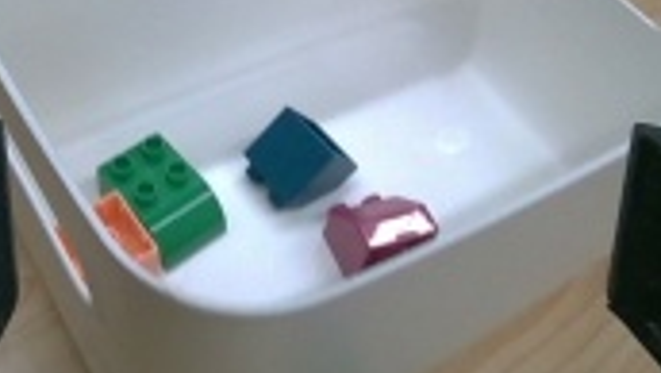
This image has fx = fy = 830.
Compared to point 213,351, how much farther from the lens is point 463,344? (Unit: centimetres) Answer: 14.2 centimetres.
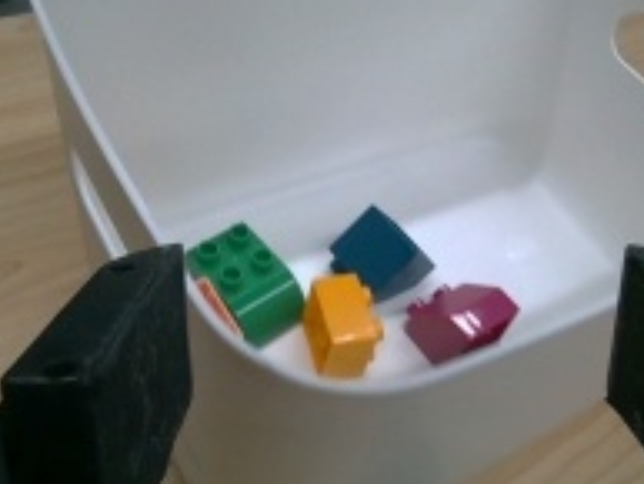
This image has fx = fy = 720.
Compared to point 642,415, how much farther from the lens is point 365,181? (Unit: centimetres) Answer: 27.9 centimetres.
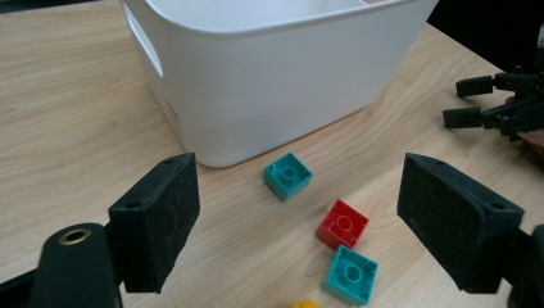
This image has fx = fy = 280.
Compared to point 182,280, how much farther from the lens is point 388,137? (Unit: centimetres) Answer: 11.9 centimetres.
